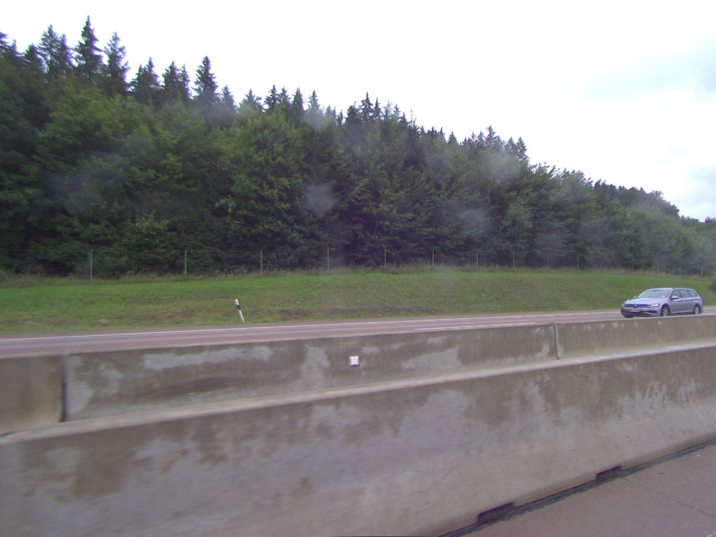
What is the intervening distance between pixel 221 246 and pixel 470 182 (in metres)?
25.4

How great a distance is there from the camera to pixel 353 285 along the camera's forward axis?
29834 millimetres

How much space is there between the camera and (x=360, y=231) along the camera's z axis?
123ft

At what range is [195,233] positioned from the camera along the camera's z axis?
32.6 meters

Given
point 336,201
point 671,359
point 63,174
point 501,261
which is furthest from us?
point 501,261

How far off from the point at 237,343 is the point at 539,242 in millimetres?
49619

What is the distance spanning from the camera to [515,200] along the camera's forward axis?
4710 cm

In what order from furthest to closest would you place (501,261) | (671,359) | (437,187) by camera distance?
1. (501,261)
2. (437,187)
3. (671,359)

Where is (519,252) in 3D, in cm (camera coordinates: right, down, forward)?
(1699, -160, 4526)

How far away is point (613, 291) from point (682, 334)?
1494 inches

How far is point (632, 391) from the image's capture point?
144 inches

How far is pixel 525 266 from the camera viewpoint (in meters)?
43.6

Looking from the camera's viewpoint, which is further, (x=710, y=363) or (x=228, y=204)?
(x=228, y=204)

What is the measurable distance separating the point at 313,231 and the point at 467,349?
30616 mm

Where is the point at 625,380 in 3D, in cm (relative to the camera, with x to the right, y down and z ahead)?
(231, 92, 365)

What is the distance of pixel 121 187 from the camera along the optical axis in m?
29.6

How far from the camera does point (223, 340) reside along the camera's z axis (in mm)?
4314

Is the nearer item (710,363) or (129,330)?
(710,363)

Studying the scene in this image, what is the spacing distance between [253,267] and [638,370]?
33.3m

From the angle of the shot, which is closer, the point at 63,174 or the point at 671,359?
the point at 671,359

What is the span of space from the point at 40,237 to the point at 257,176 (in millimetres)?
13878

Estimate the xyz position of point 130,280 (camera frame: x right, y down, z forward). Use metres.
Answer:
(-13.67, 0.72, 27.46)

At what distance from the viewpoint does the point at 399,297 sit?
97.6ft
